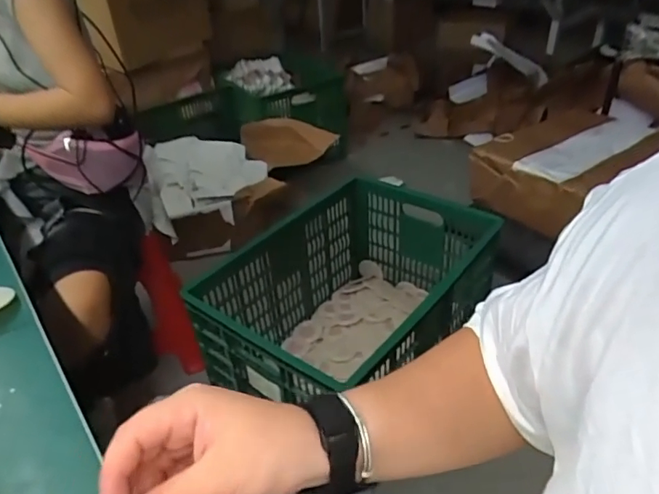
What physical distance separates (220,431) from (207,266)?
163.8cm

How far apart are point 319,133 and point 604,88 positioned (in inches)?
40.60

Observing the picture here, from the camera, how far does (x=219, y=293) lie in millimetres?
1174

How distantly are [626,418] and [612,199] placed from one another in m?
0.105

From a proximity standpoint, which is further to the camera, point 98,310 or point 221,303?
point 221,303

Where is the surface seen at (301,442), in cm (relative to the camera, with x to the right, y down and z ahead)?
(-1.7, 12.0, 31.7)

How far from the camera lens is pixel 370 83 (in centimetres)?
277.5

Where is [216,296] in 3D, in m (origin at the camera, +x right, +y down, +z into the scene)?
(-0.257, 0.112, 1.174)

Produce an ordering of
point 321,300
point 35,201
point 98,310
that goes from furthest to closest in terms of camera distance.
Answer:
point 321,300, point 35,201, point 98,310

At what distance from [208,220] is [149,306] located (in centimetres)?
58.9

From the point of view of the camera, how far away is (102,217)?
1.085 metres

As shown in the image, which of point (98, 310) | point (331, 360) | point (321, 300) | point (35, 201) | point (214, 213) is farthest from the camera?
point (214, 213)

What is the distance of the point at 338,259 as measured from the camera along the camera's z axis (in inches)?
60.78

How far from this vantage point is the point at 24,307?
59.1cm

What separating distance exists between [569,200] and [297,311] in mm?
799

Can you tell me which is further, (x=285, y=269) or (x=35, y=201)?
(x=285, y=269)

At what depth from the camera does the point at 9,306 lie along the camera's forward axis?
0.590 meters

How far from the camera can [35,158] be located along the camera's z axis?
102.3cm

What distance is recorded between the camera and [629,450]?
9.05 inches

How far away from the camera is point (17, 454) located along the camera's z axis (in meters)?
0.430

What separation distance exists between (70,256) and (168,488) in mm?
829

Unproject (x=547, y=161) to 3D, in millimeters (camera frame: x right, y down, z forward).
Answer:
(613, -240, 1456)

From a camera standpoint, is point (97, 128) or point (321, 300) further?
point (321, 300)
